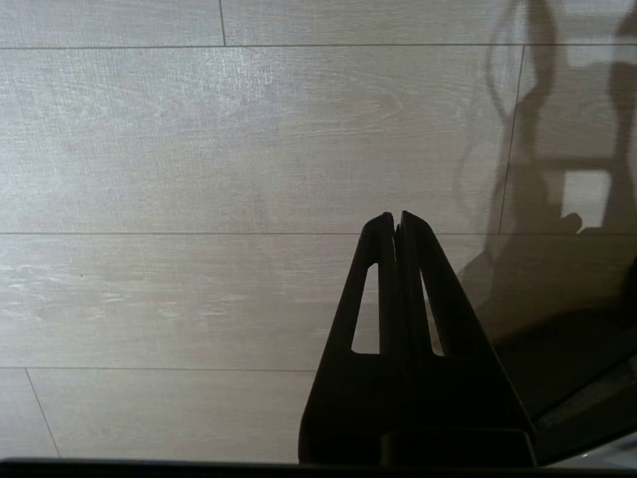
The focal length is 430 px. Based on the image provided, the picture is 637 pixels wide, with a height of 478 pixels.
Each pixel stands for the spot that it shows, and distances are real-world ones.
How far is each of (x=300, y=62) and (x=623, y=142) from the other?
33.9cm

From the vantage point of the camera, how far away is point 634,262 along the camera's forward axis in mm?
468

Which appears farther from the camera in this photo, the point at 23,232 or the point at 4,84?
the point at 23,232

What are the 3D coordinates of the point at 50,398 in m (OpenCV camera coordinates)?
(-0.384, 0.230, 0.656)

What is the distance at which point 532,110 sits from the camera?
16.48 inches

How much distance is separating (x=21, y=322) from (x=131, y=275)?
0.184 meters

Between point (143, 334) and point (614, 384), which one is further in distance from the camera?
point (143, 334)

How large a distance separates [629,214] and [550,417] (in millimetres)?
262

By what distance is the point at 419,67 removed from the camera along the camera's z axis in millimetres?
416

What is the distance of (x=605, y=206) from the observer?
0.447 metres

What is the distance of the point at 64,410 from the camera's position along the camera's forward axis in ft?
2.177

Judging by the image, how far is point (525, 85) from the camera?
410 mm

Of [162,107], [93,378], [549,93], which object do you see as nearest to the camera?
[549,93]

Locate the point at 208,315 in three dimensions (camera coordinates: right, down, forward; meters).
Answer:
(-0.135, 0.096, 0.557)

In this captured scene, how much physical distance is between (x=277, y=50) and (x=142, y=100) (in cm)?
14.9

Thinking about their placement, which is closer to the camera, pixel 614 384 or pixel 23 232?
pixel 614 384

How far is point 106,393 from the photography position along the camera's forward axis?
0.636m

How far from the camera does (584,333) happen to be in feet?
1.500

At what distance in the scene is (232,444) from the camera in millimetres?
654

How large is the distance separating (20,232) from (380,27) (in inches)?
18.56

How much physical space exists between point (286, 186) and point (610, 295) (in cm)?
40.3

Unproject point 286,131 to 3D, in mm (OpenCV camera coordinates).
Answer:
(-31, -111, 455)

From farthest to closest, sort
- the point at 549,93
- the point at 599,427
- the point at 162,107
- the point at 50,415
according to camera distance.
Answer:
the point at 50,415, the point at 162,107, the point at 549,93, the point at 599,427
